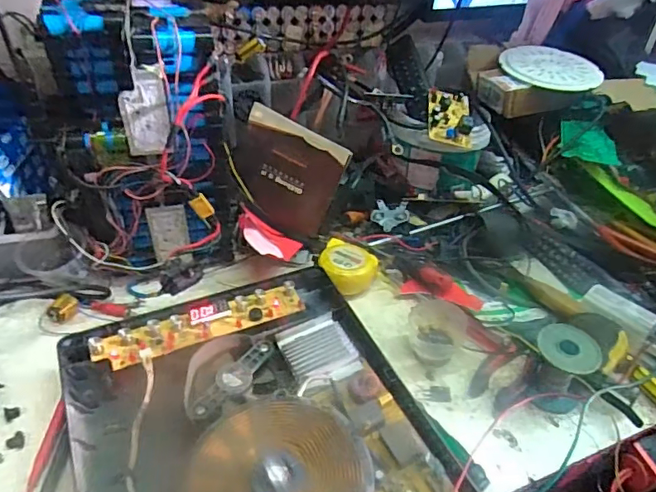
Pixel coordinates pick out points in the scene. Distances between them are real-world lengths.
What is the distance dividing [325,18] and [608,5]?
1.401 feet

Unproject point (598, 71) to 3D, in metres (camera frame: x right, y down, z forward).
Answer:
(0.386, -0.249, 0.697)

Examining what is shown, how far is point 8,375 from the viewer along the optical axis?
1.685ft

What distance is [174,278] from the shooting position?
52.2 cm

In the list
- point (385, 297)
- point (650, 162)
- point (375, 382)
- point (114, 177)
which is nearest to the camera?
point (375, 382)

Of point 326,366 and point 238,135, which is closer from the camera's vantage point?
point 326,366

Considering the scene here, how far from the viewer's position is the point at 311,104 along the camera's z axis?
2.353 ft

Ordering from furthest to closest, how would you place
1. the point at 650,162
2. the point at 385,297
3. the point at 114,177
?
the point at 650,162
the point at 385,297
the point at 114,177

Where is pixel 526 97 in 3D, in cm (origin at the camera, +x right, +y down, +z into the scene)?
(27.1, -20.3, 67.5)

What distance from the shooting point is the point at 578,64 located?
711mm

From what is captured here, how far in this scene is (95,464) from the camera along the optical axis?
1.430ft

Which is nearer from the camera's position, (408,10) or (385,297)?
(385,297)

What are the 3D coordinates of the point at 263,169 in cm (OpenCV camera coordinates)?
(-8.0, -9.7, 65.4)

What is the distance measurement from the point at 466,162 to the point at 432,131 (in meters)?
0.101

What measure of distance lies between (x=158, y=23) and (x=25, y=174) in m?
0.224

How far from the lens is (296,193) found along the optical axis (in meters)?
0.653

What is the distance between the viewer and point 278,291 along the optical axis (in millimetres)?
555

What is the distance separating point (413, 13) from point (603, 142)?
31.5 centimetres

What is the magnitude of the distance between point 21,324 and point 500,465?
1.674 feet

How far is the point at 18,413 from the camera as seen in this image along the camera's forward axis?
484 millimetres

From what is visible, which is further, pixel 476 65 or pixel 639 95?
pixel 476 65

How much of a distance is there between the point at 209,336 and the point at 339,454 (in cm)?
18.0

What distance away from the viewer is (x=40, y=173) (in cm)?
57.8
